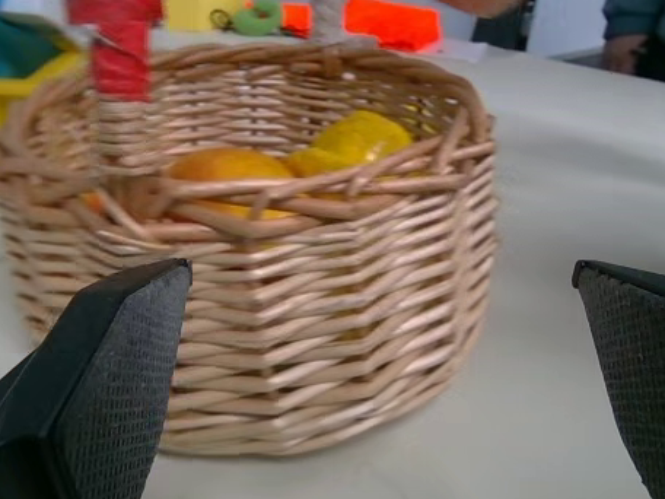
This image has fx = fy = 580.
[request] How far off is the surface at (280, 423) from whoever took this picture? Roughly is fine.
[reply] 183 mm.
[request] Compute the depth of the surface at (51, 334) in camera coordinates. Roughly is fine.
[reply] 70 mm.
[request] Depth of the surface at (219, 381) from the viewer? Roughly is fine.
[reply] 177 mm.
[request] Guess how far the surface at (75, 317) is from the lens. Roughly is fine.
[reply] 72 mm.
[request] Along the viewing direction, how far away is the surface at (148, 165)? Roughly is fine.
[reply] 147 mm.
